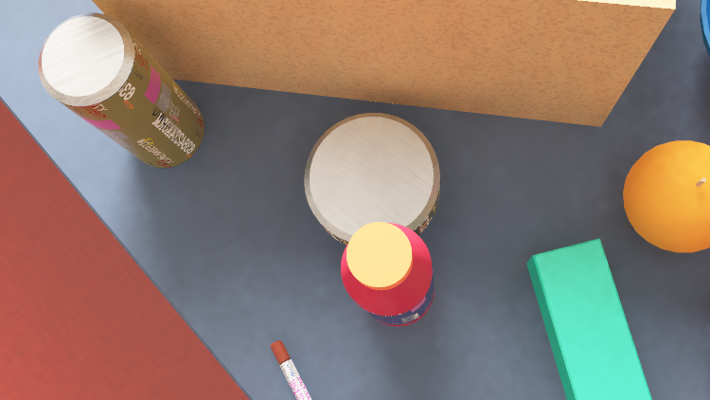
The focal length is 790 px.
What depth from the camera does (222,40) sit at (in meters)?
0.466

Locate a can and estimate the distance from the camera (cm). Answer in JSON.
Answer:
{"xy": [120, 89], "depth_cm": 41.3}

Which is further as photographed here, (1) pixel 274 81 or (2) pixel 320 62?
(1) pixel 274 81

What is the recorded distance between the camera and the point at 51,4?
0.576 metres

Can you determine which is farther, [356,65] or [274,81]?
[274,81]

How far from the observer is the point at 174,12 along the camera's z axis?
437 millimetres

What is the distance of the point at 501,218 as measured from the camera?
1.658ft

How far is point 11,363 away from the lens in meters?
1.230

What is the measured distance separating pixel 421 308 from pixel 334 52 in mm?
156

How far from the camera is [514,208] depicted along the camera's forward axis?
506 millimetres

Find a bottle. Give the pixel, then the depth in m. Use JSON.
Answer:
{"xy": [388, 273], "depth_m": 0.356}

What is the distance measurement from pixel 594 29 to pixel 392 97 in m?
0.167

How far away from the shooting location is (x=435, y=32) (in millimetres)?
409

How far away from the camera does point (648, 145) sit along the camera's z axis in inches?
19.89

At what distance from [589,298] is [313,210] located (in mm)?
172

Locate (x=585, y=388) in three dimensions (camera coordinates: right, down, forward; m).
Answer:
(0.130, 0.106, 0.442)

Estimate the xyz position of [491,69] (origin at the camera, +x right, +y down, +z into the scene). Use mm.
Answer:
(78, -74, 446)

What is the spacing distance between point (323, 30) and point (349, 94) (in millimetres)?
99
